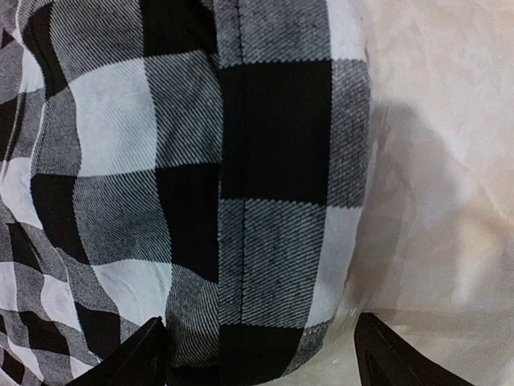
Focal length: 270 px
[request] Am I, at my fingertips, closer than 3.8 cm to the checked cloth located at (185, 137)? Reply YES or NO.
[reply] NO
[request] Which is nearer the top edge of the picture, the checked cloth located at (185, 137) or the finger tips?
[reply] the checked cloth located at (185, 137)
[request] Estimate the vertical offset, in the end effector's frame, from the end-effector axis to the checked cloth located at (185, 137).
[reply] up 6.8 cm
